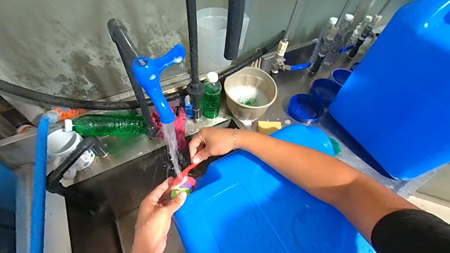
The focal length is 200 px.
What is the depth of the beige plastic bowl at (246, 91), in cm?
69.6
